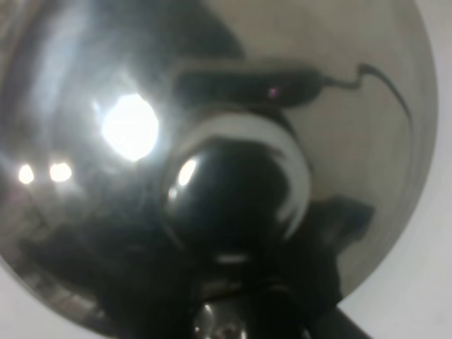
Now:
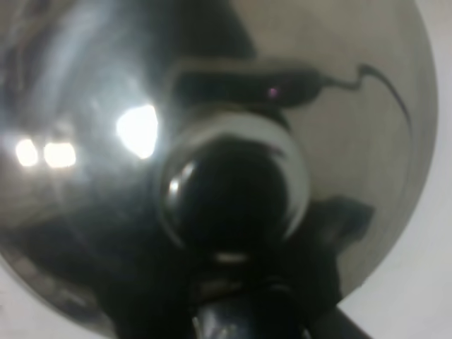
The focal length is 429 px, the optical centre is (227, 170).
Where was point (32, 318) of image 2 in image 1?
[6, 313]
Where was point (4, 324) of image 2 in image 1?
out of view
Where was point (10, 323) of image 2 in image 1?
out of view
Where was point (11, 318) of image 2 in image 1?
out of view
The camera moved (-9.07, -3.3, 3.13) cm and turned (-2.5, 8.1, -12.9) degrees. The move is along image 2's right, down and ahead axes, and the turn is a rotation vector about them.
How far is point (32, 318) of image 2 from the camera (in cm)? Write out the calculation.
In image 1: (6, 313)
Lens distortion: small
With the camera's turn undone = (6, 313) rotated by (2.5, -8.1, 12.9) degrees = (-101, 241)
Parallax in x = -101 - 32 = -133 px
Pixels from centre = -101 - 227 = -328 px
Depth = (focal length * move right - pixels from centre * move ahead) / parallax = (429 * (-9.07) - (-328) * 3.13) / (-133) = (-3891.03 - (-1026.64)) / (-133) = -2864.39 / (-133) = 21.5 cm
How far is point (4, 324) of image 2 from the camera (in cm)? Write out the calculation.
In image 1: out of view, so can't triangulate
Depth by eye ≈ 21.1 cm
